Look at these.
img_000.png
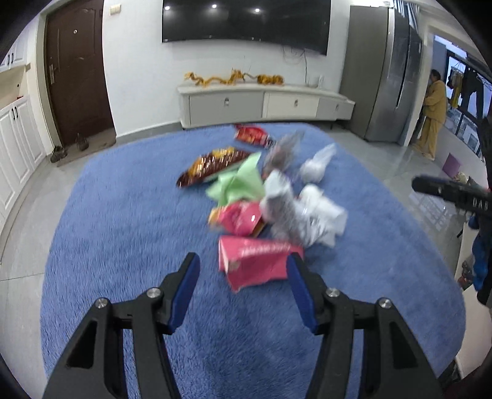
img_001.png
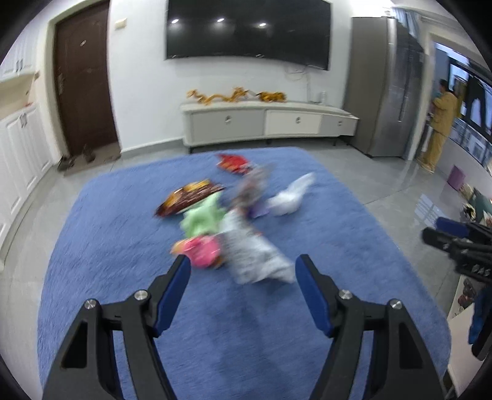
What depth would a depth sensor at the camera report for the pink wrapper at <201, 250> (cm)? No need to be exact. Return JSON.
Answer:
{"estimate_cm": 20}
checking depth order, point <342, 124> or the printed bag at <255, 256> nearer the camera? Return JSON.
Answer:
{"estimate": "printed bag at <255, 256>"}
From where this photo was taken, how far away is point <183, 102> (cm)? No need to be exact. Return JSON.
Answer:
{"estimate_cm": 133}
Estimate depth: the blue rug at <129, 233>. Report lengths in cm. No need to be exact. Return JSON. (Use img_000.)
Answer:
{"estimate_cm": 19}
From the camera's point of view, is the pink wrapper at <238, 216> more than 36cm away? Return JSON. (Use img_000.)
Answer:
{"estimate": false}
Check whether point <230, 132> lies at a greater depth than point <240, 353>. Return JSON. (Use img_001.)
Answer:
{"estimate": true}
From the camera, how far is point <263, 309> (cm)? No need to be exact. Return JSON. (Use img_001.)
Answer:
{"estimate_cm": 18}
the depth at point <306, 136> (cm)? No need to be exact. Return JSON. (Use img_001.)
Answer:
{"estimate_cm": 163}
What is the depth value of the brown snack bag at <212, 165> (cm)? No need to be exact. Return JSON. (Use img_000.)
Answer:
{"estimate_cm": 24}
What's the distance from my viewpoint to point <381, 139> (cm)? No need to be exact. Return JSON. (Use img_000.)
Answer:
{"estimate_cm": 174}
